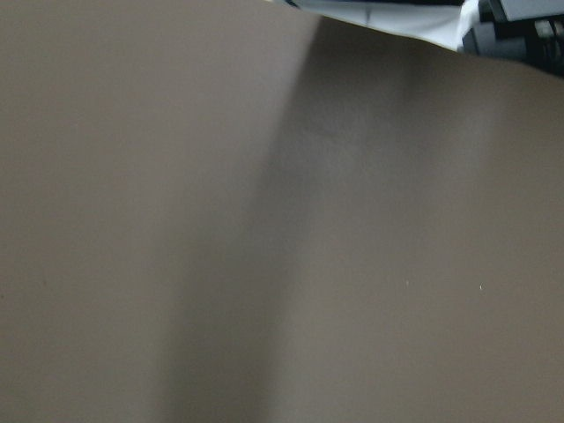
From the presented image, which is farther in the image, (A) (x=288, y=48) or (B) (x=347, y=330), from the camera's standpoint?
(A) (x=288, y=48)

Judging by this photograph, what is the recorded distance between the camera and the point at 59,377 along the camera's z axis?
35.3 cm

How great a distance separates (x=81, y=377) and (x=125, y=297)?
3.02 inches

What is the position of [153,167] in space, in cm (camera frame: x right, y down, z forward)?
(-12.0, -3.9, 37.9)

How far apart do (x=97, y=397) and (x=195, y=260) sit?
0.467 ft

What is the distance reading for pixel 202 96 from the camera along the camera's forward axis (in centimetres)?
38.9

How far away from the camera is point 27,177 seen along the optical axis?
37.9 centimetres

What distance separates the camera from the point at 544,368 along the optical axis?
13.80 inches

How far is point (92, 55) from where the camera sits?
0.396 m

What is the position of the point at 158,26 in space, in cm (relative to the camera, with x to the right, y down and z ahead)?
(-12.3, -18.0, 40.0)

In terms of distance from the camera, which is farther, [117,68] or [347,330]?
[117,68]

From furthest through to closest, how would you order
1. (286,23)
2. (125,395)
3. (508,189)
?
1. (286,23)
2. (508,189)
3. (125,395)

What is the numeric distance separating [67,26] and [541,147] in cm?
47.1

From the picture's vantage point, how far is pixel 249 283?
0.363m

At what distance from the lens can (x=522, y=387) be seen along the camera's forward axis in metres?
0.349

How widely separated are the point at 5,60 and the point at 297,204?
0.318 metres

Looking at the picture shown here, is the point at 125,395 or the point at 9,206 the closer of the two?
the point at 125,395

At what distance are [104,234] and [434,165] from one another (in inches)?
12.19

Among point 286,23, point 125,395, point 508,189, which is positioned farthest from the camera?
point 286,23

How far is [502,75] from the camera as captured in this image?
389 mm

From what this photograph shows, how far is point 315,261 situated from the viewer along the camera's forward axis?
0.366 m

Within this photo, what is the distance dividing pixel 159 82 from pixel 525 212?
0.363 meters

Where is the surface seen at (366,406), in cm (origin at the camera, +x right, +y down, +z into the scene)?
(7.1, 16.8, 34.7)
